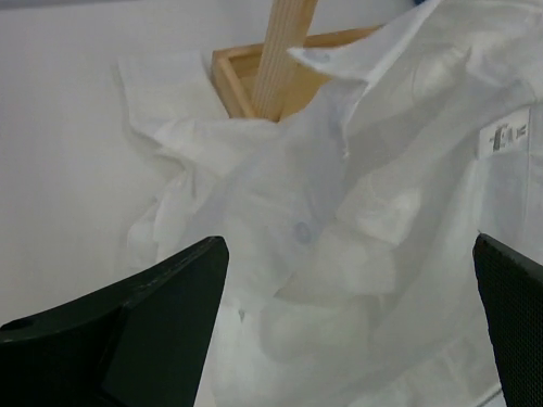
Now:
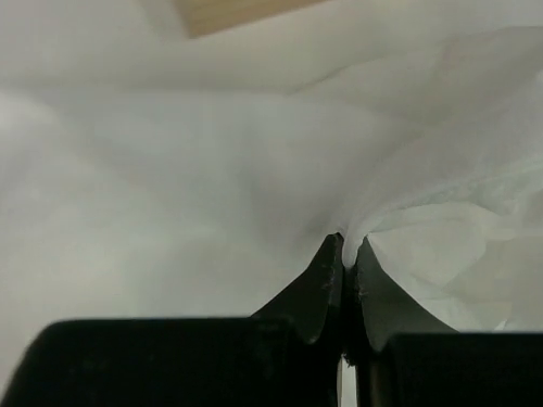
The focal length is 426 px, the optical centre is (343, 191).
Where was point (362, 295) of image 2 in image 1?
on the gripper
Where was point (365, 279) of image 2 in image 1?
on the gripper
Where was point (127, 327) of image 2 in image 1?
on the gripper
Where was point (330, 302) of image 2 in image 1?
on the gripper
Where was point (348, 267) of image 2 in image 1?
on the gripper
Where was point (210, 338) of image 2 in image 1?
on the gripper
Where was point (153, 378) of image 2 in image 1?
on the gripper
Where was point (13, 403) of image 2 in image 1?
on the gripper
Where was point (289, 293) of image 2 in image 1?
on the gripper
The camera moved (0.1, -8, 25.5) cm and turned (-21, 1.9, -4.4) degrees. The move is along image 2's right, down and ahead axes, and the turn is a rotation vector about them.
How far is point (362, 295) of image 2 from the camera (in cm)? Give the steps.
In image 1: it moves with the camera, so can't triangulate
Depth by eye ≈ 9.2 cm
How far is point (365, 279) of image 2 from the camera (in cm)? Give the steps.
In image 1: it moves with the camera, so can't triangulate
Depth by eye ≈ 10.2 cm
